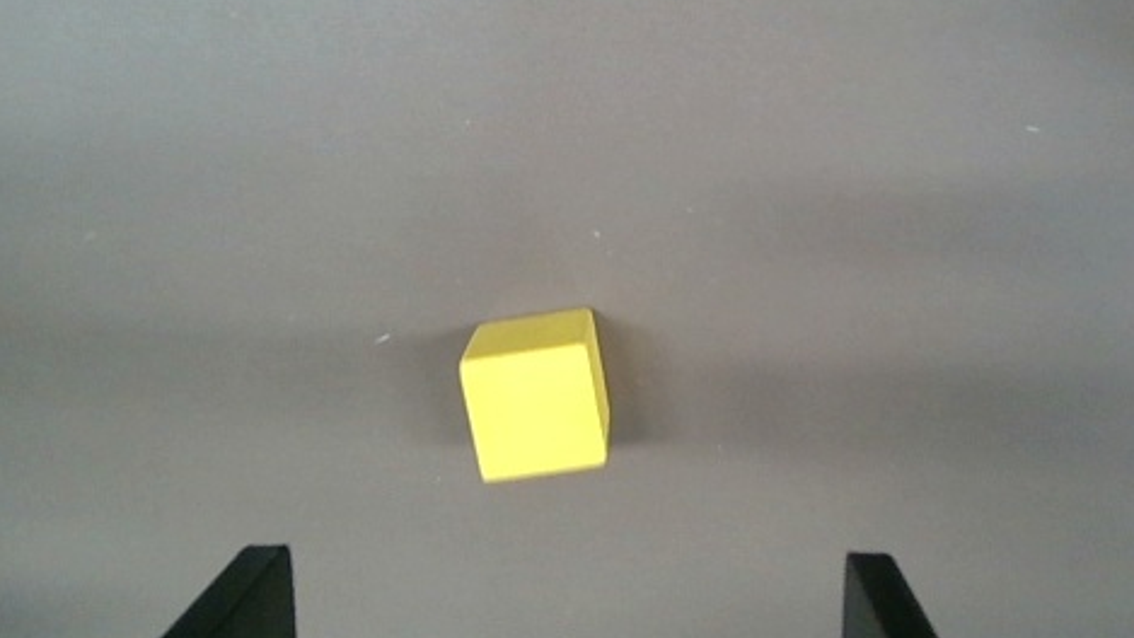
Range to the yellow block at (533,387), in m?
about 0.357 m
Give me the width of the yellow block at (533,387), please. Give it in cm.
about 5.3 cm
